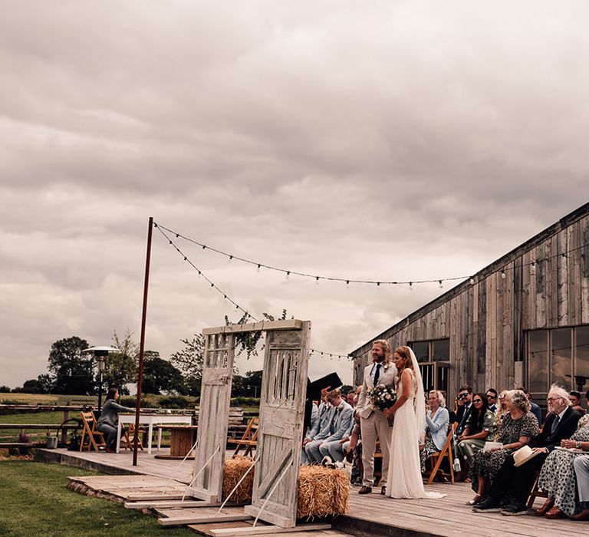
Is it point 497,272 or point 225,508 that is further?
point 497,272

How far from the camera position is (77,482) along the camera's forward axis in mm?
10711

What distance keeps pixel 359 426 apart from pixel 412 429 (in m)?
1.52

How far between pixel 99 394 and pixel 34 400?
17565 mm

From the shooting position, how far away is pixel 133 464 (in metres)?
13.2

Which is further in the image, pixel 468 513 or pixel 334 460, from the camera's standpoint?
pixel 334 460

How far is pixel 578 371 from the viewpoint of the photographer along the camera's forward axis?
1427 cm

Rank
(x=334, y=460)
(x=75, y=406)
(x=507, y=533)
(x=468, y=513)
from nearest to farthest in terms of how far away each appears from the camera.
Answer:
(x=507, y=533) < (x=468, y=513) < (x=334, y=460) < (x=75, y=406)

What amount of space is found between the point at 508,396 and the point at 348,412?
2.94 metres

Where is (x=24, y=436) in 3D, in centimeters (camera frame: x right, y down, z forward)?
(-630, 390, 1767)

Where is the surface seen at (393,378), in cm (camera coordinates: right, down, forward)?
(125, 138, 954)

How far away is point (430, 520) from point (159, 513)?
9.79 ft

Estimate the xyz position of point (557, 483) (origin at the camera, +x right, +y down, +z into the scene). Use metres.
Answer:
(2.74, 2.24, 7.90)

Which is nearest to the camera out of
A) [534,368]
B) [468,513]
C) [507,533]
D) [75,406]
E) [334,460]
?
[507,533]

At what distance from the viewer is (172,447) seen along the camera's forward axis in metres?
16.1

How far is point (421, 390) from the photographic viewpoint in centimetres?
944

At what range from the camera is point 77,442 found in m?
16.9

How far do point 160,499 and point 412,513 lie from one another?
3.09 metres

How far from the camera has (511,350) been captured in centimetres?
1547

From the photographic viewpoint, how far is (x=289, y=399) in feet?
25.1

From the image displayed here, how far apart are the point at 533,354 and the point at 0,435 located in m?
17.5

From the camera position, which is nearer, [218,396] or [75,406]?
[218,396]

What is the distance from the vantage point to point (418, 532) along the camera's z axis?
6730mm
